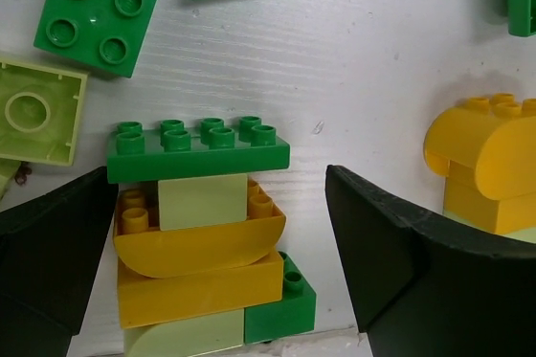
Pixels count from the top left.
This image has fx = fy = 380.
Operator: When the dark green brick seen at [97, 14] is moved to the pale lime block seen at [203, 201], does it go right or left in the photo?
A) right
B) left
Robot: A)
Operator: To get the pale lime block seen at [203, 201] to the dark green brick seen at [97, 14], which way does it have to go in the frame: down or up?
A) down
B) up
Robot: B)
